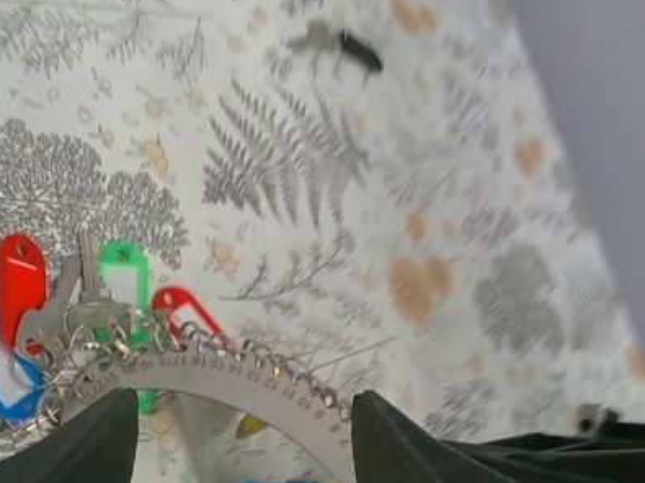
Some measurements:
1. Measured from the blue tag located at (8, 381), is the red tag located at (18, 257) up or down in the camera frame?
Up.
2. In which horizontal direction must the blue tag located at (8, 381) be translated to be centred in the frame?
Right.
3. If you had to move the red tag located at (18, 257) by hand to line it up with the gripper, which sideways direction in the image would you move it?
Right.
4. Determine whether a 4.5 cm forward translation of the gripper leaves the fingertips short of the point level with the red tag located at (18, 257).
Yes.
